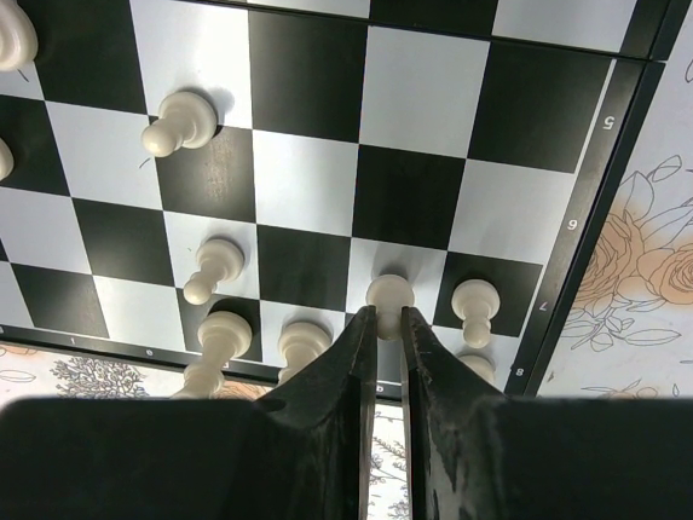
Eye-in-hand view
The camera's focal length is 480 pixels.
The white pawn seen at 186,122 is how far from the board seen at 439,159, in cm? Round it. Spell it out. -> Seven centimetres.
